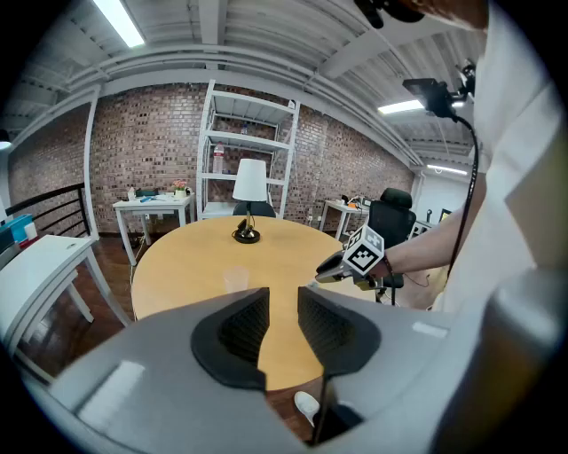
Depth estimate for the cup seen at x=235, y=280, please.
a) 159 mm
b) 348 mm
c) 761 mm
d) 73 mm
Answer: b)
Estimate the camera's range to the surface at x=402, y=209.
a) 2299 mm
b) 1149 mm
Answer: b)
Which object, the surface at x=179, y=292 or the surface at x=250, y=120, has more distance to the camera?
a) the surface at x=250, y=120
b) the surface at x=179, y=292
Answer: a)
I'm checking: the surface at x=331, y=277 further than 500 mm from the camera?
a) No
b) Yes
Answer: a)
